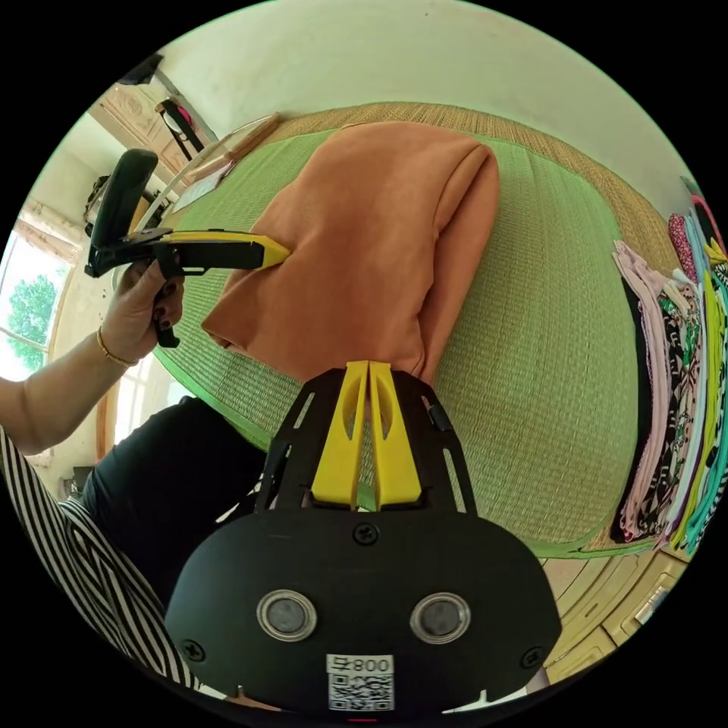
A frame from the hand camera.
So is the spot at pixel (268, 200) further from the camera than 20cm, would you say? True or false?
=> true
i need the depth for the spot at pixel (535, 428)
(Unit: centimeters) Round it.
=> roughly 16cm
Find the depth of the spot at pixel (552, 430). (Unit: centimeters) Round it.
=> roughly 16cm
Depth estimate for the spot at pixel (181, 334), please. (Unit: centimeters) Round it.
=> roughly 28cm
